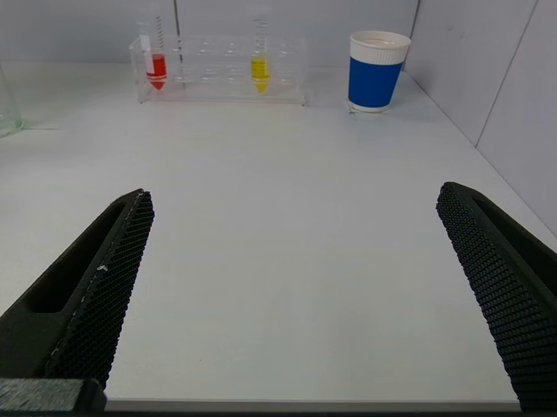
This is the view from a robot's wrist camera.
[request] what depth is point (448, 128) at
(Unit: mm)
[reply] Looks like 503 mm.
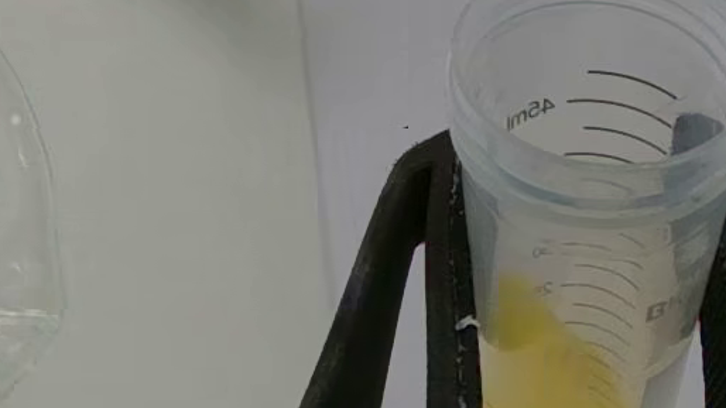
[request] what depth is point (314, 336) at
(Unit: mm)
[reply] Looks like 381 mm.
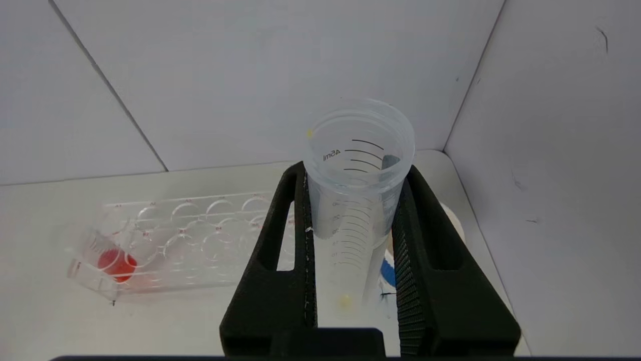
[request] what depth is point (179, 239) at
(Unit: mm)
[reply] Looks like 363 mm.
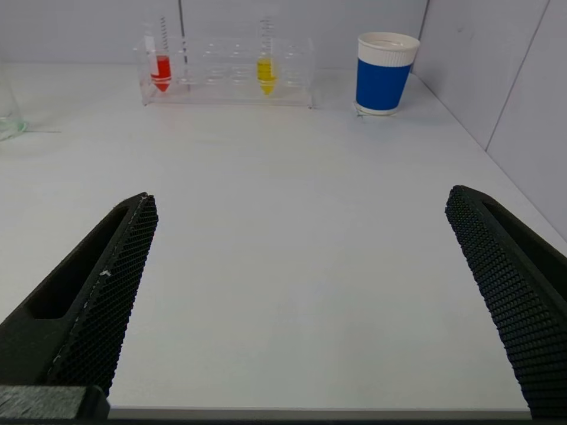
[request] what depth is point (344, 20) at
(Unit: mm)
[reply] Looks like 638 mm.
